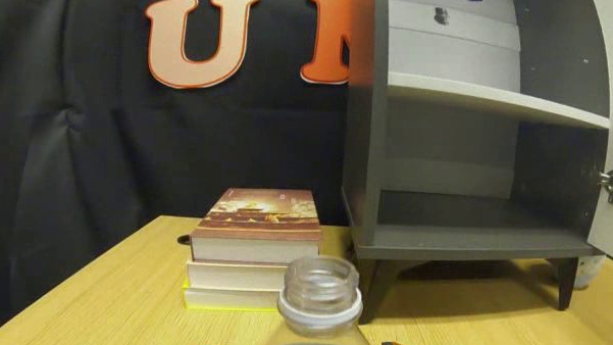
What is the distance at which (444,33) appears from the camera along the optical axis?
58.0 cm

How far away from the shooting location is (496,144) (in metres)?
0.593

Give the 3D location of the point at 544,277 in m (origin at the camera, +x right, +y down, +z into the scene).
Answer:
(0.484, 0.222, 0.499)

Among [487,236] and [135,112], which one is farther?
[135,112]

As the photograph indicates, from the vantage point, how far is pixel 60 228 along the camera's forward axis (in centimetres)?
72.8

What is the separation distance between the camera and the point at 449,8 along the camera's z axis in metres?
0.572

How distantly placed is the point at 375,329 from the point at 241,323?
0.617 ft

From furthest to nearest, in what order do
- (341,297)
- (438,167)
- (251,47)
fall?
(251,47) → (438,167) → (341,297)

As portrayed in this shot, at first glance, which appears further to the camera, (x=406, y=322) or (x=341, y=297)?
(x=406, y=322)

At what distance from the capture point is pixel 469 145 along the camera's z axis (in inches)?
23.47

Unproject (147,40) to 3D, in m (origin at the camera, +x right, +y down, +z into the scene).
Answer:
(-0.440, -0.436, 0.777)

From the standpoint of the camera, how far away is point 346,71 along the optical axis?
73.8 centimetres

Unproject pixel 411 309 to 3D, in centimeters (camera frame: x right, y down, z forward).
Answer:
(16.0, 22.9, 43.0)

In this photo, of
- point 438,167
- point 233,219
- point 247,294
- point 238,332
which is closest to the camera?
point 238,332

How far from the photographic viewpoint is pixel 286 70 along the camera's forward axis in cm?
76.7

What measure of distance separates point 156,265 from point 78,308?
196 mm

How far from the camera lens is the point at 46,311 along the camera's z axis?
34.2cm

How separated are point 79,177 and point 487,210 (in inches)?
40.61

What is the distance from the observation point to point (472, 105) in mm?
421

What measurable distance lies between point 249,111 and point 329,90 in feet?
0.675

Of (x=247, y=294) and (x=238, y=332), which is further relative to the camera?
(x=247, y=294)

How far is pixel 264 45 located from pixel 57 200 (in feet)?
2.427

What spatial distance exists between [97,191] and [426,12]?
0.998 meters
